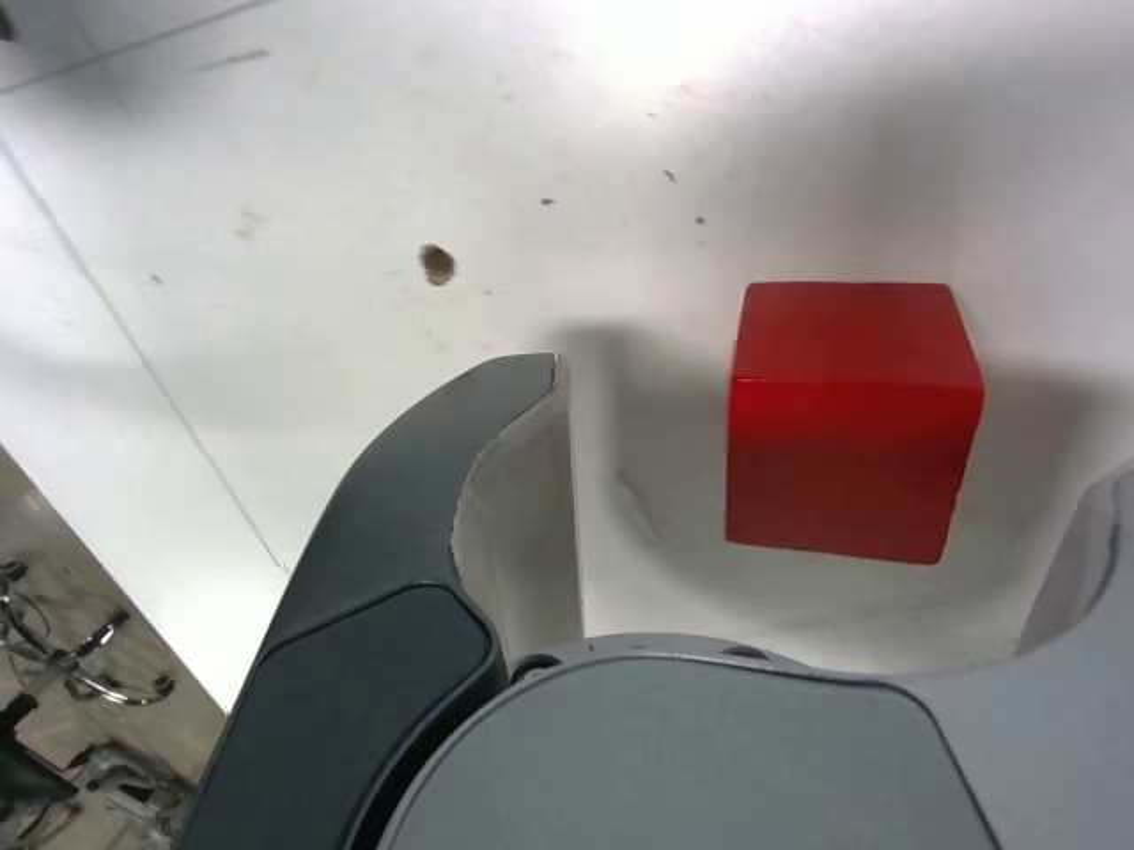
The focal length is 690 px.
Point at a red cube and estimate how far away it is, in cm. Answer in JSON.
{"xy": [856, 399], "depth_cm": 11.5}
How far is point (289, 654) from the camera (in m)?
0.070
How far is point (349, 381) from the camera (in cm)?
20.1
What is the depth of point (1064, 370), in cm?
14.1
